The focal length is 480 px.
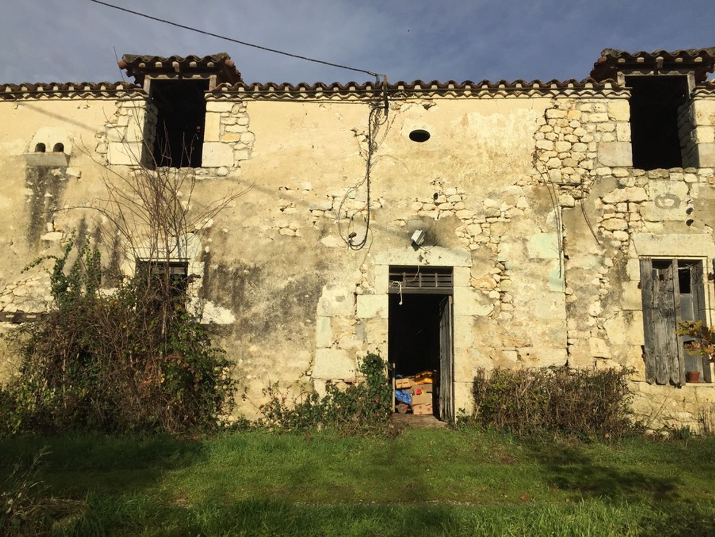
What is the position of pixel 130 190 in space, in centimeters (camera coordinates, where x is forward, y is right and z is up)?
(778, -364, 125)

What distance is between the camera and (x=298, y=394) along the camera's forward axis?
7105 millimetres

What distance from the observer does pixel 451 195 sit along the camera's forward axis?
7.61m

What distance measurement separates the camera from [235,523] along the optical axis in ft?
12.4

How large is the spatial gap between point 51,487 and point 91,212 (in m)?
4.58

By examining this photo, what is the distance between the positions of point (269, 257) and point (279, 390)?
201cm

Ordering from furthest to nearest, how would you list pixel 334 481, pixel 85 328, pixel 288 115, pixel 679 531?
pixel 288 115, pixel 85 328, pixel 334 481, pixel 679 531

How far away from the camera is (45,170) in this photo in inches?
310

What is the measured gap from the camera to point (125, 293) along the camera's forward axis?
6918mm

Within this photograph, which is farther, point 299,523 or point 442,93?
point 442,93

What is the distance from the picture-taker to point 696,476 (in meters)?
5.22

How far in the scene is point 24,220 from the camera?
770cm

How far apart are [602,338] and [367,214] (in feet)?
12.9

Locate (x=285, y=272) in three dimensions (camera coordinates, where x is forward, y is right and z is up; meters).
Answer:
(7.43, -1.10, -0.07)

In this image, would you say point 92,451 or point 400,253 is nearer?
point 92,451

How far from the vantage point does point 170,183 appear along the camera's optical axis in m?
7.77

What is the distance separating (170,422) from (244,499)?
8.80 ft

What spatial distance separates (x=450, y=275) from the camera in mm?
7523

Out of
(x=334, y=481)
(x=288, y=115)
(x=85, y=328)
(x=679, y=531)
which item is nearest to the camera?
(x=679, y=531)

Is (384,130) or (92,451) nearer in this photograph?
(92,451)

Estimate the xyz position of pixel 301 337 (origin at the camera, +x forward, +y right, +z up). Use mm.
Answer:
(7234, -831, -1034)

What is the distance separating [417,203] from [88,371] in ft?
17.6

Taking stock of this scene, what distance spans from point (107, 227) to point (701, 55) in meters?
9.61
